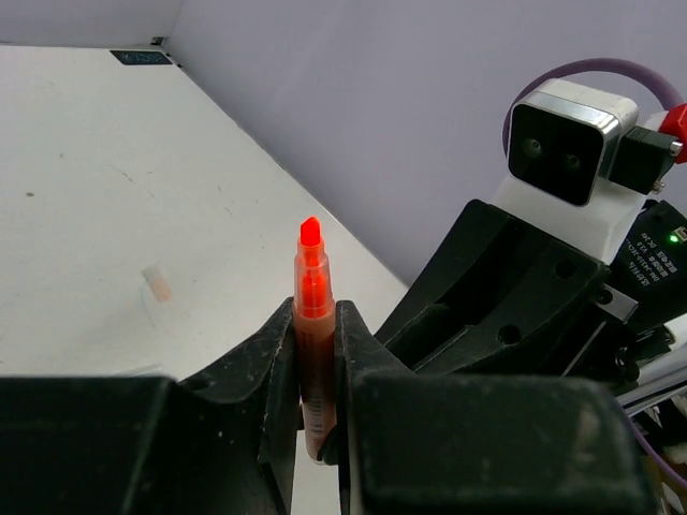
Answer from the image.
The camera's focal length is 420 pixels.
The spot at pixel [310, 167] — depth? around 78 cm
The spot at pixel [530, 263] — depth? around 18 cm
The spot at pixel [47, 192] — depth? around 43 cm
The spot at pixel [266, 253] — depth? around 57 cm
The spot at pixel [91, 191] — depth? around 46 cm
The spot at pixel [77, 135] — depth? around 50 cm
